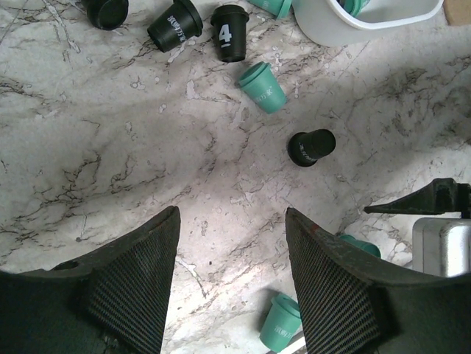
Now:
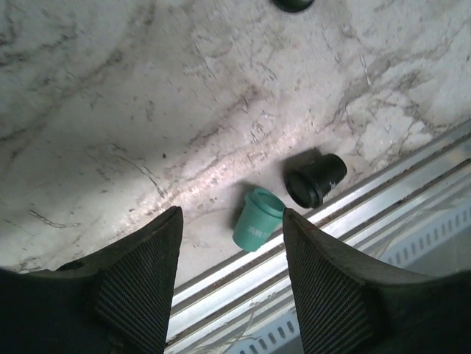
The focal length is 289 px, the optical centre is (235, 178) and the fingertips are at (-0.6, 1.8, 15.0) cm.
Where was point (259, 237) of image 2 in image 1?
[284, 337]
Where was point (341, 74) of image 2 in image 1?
[338, 206]
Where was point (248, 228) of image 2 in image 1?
[275, 328]
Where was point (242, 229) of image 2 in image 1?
[269, 329]
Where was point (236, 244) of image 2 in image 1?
[264, 344]
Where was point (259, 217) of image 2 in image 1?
[284, 317]
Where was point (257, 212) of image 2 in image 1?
[282, 313]
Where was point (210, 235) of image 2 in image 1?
[240, 336]
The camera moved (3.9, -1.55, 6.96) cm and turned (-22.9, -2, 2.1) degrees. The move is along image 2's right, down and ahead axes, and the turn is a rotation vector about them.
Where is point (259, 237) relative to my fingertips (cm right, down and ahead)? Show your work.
Same point in image 1: (284, 337)
Lens distortion: small
With the camera's turn undone = (284, 337) rotated by (22.9, 2, -2.1) degrees = (291, 207)
Parallax in x = 291 - 259 = 32 px
Pixels from centre = 291 - 235 = 56 px
Depth = (focal length * move right - pixels from centre * move ahead) / parallax = (289 * 3.9 - 56 * 6.96) / 32 = (1127.1 - 389.76) / 32 = 737.34 / 32 = 23.0 cm
Right of the camera = (x - centre x) * depth / focal length = (259 - 235) * 23.0 / 289 = 1.9 cm
Down from the camera = (y - centre y) * depth / focal length = (237 - 178) * 23.0 / 289 = 4.7 cm
From the fingertips = (right, down, depth) - fingertips = (1.9, 4.7, 23.0) - (-0.6, 1.8, 15.0) = (2.5, 2.9, 8.0) cm
Would the fingertips close on that exact spot? no
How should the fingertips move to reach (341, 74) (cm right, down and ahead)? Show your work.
Same point in image 1: (338, 206)
Lens distortion: small, but there's too little parallax to triangulate reliably
Depth ~ 23.1 cm
Right of the camera = (x - centre x) * depth / focal length = (341 - 235) * 23.1 / 289 = 8.5 cm
Down from the camera = (y - centre y) * depth / focal length = (74 - 178) * 23.1 / 289 = -8.3 cm
From the fingertips = (right, down, depth) - fingertips = (8.5, -8.3, 23.1) - (-0.6, 1.8, 15.0) = (9.1, -10.1, 8.1) cm
Would the fingertips close on that exact spot? no
